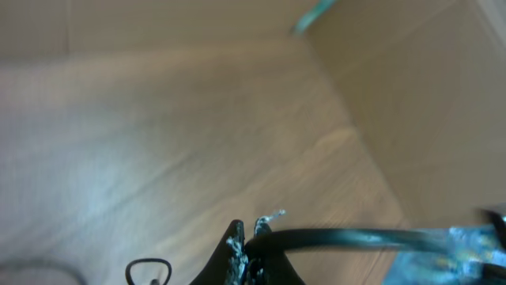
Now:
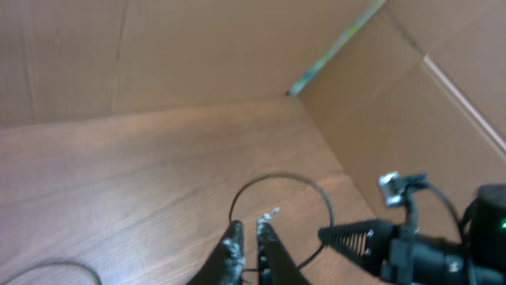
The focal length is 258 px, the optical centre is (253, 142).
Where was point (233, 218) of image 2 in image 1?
[237, 186]
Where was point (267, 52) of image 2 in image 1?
out of view
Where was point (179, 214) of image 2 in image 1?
[174, 187]
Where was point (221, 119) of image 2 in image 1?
[217, 64]
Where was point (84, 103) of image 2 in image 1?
[25, 40]
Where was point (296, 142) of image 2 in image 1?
[302, 90]
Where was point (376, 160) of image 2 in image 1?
[390, 113]
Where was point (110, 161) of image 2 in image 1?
[77, 124]
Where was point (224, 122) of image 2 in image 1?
[220, 67]
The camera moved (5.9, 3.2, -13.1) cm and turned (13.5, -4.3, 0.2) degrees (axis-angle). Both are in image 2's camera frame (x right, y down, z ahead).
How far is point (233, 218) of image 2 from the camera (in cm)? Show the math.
Match in image 1: (237, 186)
Lens distortion: small
With the camera's turn undone = (237, 186) rotated by (-13.5, 4.3, -0.2) degrees = (256, 252)
Shift in y = 252 - 218 = 34 px
Pixels from centre = 252 - 142 = 110 px
Depth = (focal length * move down - pixels from centre * move ahead) / shift = (258 * 3.2 - 110 * (-13.1)) / 34 = (825.6 - (-1441)) / 34 = 2266.6 / 34 = 66.7 cm
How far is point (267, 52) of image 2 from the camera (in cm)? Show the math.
Match in image 1: out of view, so can't triangulate
Depth: about 75.5 cm
